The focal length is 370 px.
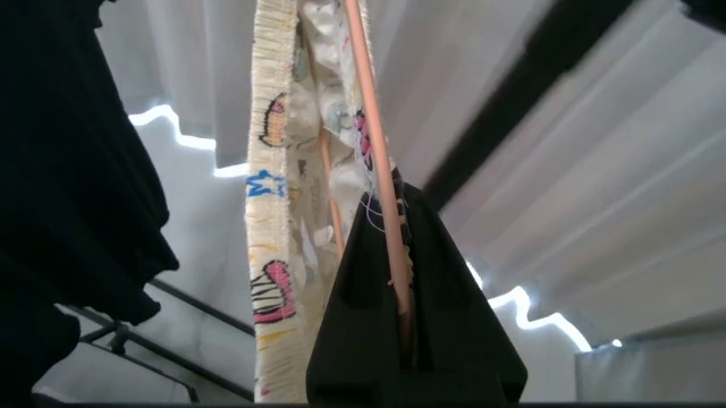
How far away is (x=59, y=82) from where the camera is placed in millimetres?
380

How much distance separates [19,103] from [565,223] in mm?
1070

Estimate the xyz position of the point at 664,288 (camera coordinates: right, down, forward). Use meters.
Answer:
(0.816, 0.230, 0.962)

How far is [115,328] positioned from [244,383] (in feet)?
1.22

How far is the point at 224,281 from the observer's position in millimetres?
1122

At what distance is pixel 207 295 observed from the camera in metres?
1.09

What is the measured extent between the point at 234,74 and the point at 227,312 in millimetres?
695

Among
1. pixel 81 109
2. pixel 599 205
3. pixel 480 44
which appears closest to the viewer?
pixel 81 109

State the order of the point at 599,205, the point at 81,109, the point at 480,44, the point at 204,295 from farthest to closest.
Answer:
the point at 204,295, the point at 599,205, the point at 480,44, the point at 81,109

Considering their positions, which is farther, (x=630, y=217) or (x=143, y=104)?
(x=143, y=104)

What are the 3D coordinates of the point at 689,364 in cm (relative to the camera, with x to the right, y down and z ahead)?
(88.7, 43.7, 96.4)

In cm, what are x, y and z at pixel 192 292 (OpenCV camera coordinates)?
(-50.0, 26.7, 107.5)

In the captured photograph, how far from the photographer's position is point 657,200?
2.550ft

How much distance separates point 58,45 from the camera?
0.37m

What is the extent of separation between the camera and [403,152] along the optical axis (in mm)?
1002

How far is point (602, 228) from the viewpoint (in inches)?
35.63

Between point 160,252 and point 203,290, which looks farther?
point 203,290

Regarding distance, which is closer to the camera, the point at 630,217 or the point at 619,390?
the point at 630,217

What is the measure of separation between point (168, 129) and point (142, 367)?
2.831ft

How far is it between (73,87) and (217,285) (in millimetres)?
814

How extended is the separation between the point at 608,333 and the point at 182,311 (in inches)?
54.37

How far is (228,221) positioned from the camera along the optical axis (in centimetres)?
122.1

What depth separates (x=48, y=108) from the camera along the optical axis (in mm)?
383
